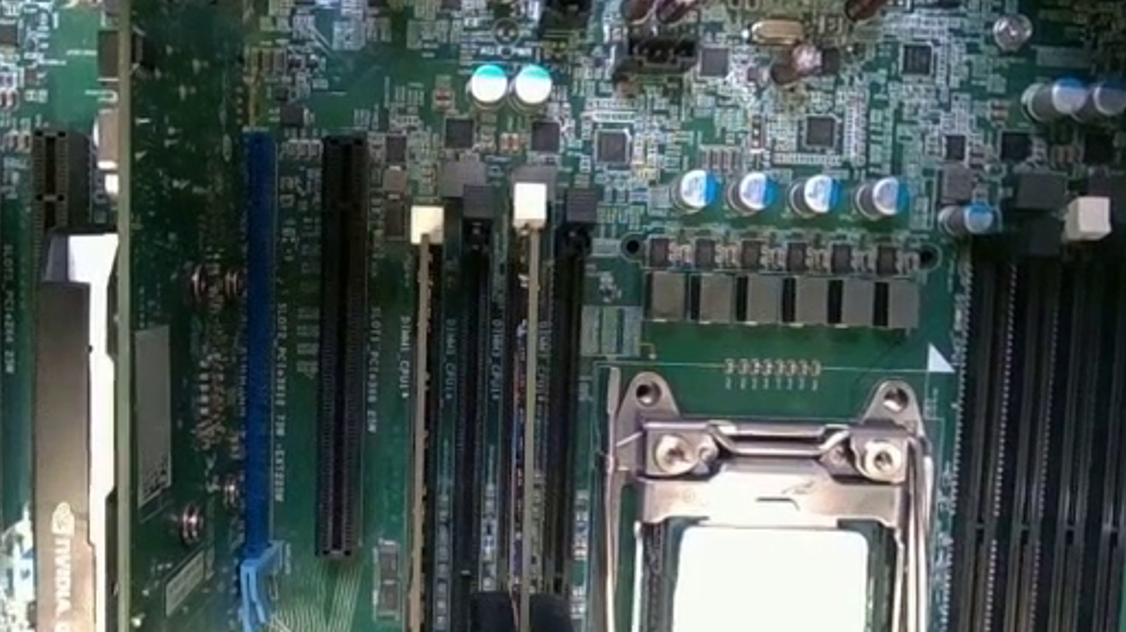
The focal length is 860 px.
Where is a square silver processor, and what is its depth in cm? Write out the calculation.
Location: (783, 532)
Endpoints: (595, 551), (927, 561)
Size in the image = sqrt((927 - 595)^2 + (561 - 551)^2) = 332 px
Physical size: about 7.5 cm
Distance from the camera = focal length * physical size / size in the image = 860 * 7.5 / 332 = 19.4 cm
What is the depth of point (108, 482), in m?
0.12
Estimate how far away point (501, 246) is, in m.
0.18
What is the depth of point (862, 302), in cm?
18.5
